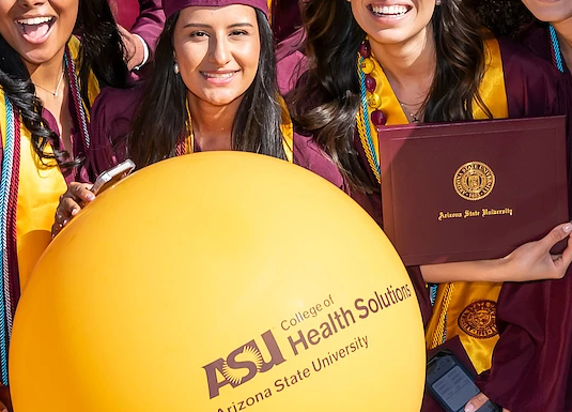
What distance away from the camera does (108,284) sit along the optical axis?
91.7 inches

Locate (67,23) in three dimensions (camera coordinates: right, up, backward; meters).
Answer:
(-0.55, 0.46, -3.28)

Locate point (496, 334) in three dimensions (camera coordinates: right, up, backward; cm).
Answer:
(59, -36, -360)

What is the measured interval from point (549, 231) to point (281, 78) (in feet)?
2.98

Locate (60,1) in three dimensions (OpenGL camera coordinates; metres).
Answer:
(-0.56, 0.51, -3.22)

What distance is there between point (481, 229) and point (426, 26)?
1.99 ft

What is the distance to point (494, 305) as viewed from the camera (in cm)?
358

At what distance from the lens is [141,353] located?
2279 millimetres

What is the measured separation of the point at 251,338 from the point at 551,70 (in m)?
1.53

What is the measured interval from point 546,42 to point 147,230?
1.65 metres

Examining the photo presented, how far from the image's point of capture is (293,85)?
3.70m

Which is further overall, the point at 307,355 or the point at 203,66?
the point at 203,66

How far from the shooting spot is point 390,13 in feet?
11.1

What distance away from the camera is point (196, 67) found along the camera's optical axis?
322 cm

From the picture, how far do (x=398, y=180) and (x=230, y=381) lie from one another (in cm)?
111

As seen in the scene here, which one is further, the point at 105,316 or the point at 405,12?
the point at 405,12

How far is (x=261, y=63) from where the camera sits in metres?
3.29

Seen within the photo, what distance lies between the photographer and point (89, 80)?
359cm

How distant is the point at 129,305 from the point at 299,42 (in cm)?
184

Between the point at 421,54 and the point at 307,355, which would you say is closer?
the point at 307,355

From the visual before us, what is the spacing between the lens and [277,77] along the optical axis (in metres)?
3.44
